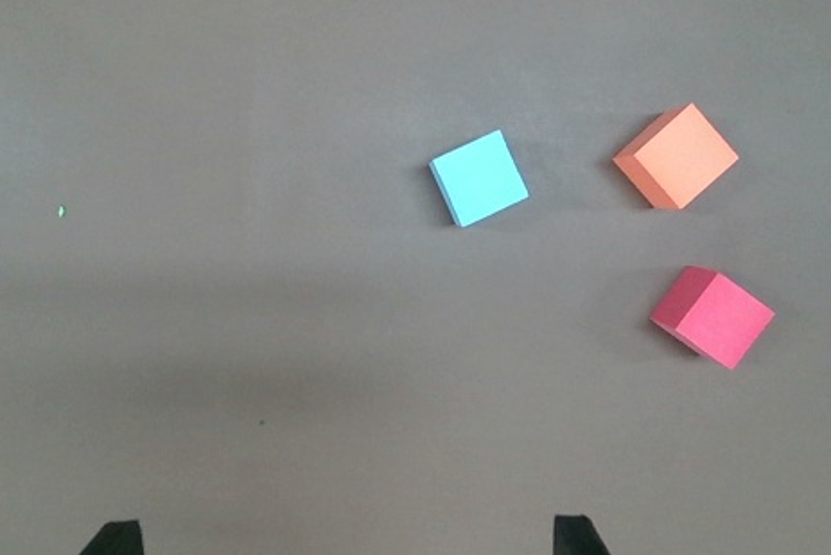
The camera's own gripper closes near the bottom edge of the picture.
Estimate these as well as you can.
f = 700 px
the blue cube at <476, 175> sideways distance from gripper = 0.079 m to the right
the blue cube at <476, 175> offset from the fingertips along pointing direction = 0.407 m
